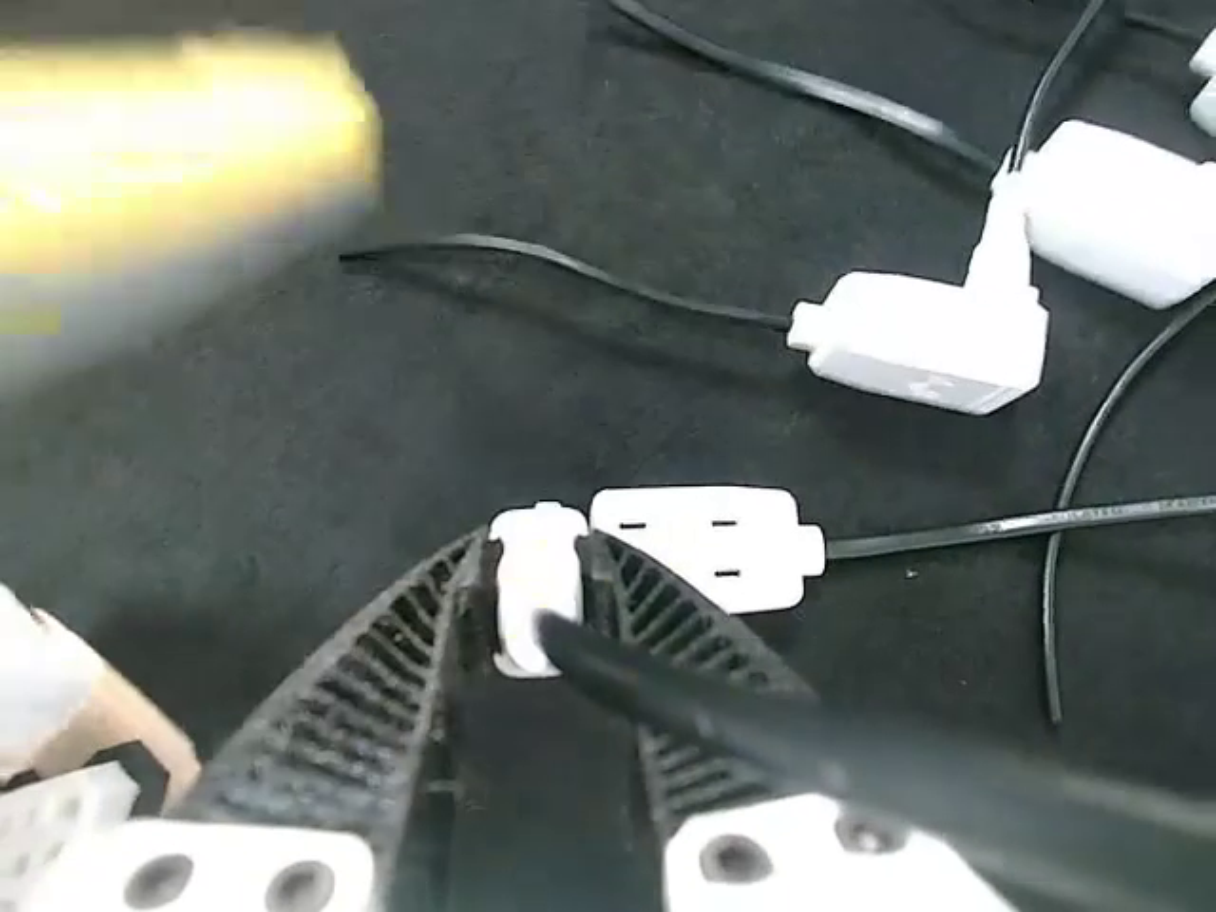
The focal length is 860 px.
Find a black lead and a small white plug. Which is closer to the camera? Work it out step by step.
Black lead: at (798, 751), depth ≈ 8.5 cm
Small white plug: at (517, 591), depth ≈ 12.4 cm
Depths: 8.5 < 12.4
Answer: black lead
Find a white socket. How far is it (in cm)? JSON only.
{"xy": [702, 542], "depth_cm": 19.8}
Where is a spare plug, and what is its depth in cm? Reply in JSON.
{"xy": [922, 342], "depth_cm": 20.0}
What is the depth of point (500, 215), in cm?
24.4
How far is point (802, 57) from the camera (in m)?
0.249
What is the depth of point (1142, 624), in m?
0.208
